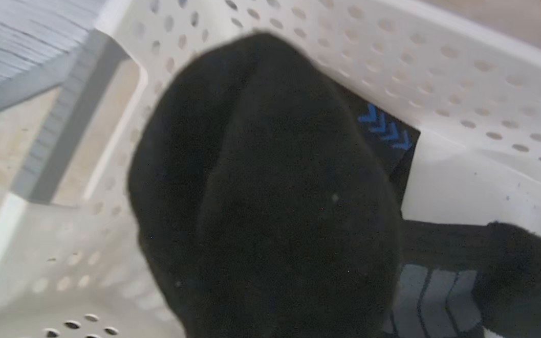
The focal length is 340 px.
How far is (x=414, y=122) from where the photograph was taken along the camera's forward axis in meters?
0.215

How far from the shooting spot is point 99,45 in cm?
16.6

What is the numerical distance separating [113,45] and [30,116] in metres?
0.146

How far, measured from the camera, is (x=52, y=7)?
0.799 ft

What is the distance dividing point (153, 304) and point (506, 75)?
0.229 m

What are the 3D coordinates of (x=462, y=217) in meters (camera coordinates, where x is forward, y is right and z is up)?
(0.207, 0.119, -0.028)

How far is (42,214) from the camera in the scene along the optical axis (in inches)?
6.38

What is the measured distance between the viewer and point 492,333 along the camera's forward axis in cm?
15.6

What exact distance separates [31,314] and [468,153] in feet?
0.847

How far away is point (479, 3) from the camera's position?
0.751 ft

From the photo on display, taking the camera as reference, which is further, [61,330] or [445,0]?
[445,0]

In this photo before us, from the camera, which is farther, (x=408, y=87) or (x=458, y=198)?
(x=458, y=198)

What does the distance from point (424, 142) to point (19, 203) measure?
0.720 feet

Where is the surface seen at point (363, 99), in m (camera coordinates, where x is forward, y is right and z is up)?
(0.212, 0.057, 0.039)

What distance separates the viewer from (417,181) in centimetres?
21.4

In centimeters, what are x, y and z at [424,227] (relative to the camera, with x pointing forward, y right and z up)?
(16.8, 7.7, -2.8)

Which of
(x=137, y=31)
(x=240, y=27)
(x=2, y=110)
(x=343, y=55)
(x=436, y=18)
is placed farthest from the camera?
(x=2, y=110)

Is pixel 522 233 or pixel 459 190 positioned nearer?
pixel 522 233

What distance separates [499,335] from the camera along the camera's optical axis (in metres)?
0.155

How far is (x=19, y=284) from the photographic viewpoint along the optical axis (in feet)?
0.534

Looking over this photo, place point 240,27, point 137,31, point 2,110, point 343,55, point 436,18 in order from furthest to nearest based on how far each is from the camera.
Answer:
point 2,110, point 240,27, point 343,55, point 137,31, point 436,18

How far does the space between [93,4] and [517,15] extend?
28.2 cm

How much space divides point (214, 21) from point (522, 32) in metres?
0.194
